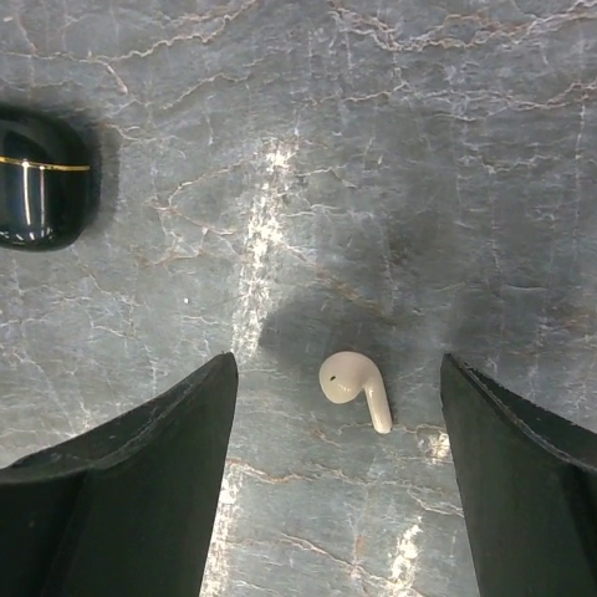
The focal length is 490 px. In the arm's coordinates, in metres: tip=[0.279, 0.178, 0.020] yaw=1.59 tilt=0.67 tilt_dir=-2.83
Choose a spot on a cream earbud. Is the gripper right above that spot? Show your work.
Cream earbud: at (348, 373)
Spot straight below the gripper: (338, 367)
Gap right in the picture ≈ 0.003 m
Gap up in the picture ≈ -0.001 m
Picture right, in the arm's axes = (cos(yaw), sin(yaw)) = (cos(1.59), sin(1.59)) = (-0.019, 1.000)
Picture up, in the arm's axes = (-sin(yaw), cos(yaw)) = (-1.000, -0.019)
Move = gap right × picture right + gap up × picture up = 0.003 × (-0.019, 1.000) + (-0.001) × (-1.000, -0.019) = (0.001, 0.003) m
Goal = tip + move = (0.279, 0.178) + (0.001, 0.003) = (0.280, 0.181) m
Length of the move = √(0.001² + 0.003²) = 0.003 m
Lined up (within 0.02 m)? 0.003 < 0.02, so yes
